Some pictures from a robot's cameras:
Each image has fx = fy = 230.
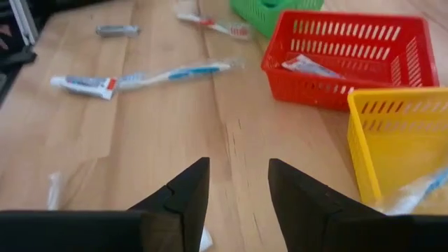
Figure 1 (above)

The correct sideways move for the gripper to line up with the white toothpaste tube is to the left.
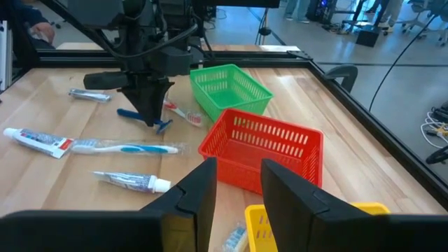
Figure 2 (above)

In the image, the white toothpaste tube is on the left.
